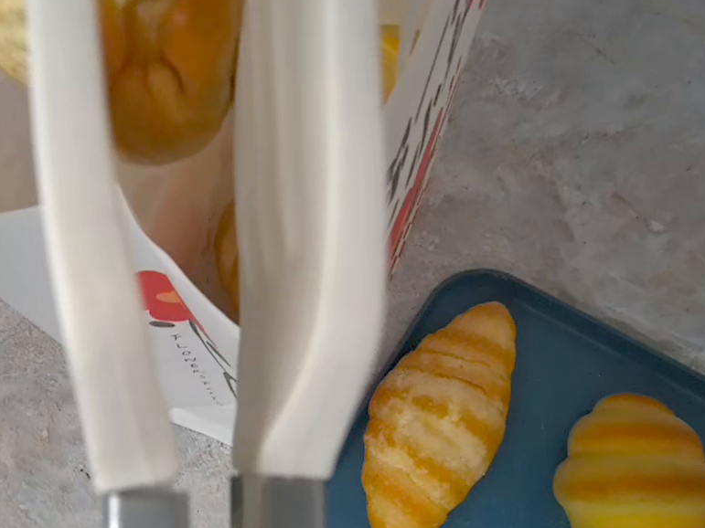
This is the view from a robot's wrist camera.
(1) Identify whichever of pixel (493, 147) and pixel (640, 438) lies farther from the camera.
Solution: pixel (493, 147)
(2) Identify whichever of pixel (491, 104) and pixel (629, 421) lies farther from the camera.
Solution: pixel (491, 104)
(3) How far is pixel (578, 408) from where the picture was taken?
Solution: I'd estimate 38.1 centimeters.
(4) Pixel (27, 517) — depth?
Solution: Approximately 34.3 centimeters.
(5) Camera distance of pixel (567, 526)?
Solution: Pixel (567, 526) sits about 35.6 centimeters away.
